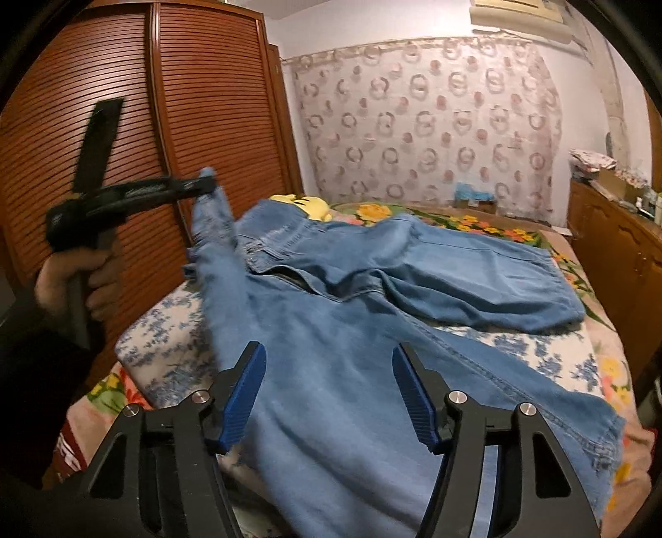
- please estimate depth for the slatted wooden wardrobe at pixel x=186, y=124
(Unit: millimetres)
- 764 millimetres
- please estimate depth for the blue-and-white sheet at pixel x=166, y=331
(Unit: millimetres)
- 362 millimetres
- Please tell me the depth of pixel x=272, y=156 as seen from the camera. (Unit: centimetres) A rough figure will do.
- 125 centimetres
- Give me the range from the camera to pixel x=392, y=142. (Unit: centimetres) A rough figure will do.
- 182 centimetres
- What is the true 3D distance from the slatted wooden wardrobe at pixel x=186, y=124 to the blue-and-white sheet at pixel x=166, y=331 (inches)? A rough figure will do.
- 34 inches
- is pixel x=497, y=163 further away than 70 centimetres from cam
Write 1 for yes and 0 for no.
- 1
